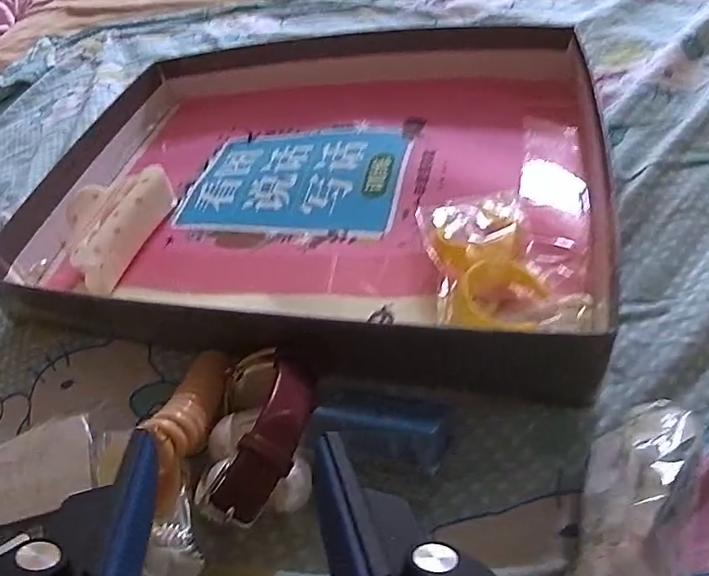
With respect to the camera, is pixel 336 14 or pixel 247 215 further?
pixel 336 14

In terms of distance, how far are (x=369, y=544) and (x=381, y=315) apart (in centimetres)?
15.4

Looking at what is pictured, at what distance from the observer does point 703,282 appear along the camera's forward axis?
212mm

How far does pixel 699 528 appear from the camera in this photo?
0.152 meters

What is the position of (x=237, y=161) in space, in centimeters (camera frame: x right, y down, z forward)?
(-6.8, -7.6, 33.1)

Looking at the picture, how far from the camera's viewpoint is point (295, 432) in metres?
0.166

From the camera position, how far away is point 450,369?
199 mm

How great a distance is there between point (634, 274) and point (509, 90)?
0.151 meters

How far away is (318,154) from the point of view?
1.033ft

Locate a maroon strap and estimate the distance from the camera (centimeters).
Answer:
(264, 441), 16.0 centimeters

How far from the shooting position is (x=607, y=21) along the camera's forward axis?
0.356 meters

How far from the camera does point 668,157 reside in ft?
0.845

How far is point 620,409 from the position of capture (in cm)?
19.0

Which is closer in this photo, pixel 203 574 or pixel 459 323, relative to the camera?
pixel 203 574

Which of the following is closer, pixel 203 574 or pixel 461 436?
pixel 203 574

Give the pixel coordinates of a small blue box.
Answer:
[390, 427]

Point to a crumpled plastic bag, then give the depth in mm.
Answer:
[650, 488], 142 mm

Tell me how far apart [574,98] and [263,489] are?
27.7 centimetres

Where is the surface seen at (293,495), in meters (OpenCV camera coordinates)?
(-0.017, 0.065, 0.169)

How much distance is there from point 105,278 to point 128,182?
60mm
